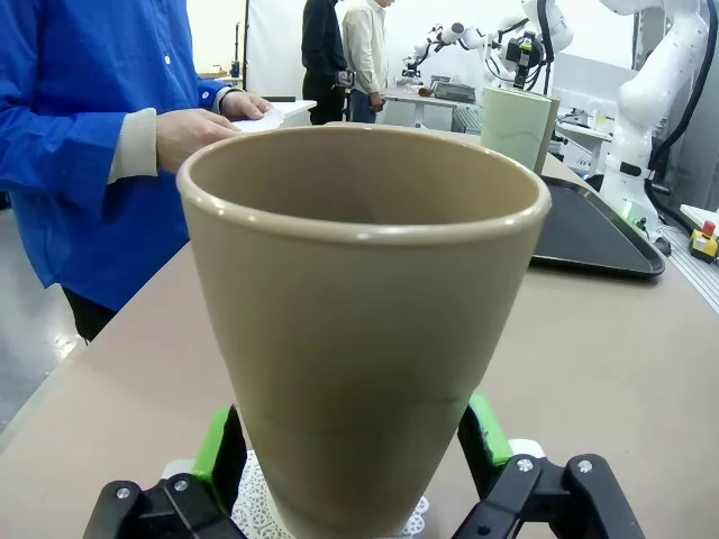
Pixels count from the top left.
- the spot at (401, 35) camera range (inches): 94.9
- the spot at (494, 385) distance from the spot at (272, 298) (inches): 8.7
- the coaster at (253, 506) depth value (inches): 6.5
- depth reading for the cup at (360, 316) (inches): 2.5
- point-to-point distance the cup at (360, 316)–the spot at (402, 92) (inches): 93.3
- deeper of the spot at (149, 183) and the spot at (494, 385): spot at (149, 183)
